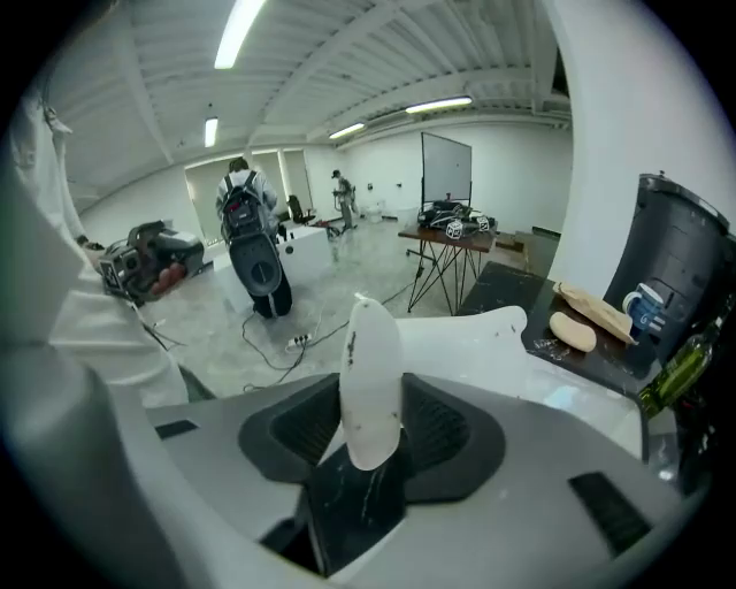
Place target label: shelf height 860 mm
between point [334, 185] and the point at [370, 384] which is further from camera
point [334, 185]
Please report the distance between the lens and point [374, 205]. Round it.
17 feet
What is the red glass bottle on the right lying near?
The bottle is green, not red; it's near a dark counter.
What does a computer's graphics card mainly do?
It processes and renders images for output to a display.
Is point [367, 257] farther from the camera than point [432, 176]? Write 1 for yes and 0 for no.
1
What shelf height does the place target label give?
860 mm
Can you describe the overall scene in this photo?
A gripper holds a pale, elongated object in a white room with a ribbed ceiling and strip lights. People wearing or carrying equipment are working in the background, near tables. A dark surface on the right holds several items, including a mug and a green bottle.
How far is point [521, 224] from me, looking through this camera? Round it.
10 feet
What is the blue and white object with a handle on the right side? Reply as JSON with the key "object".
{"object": "mug"}
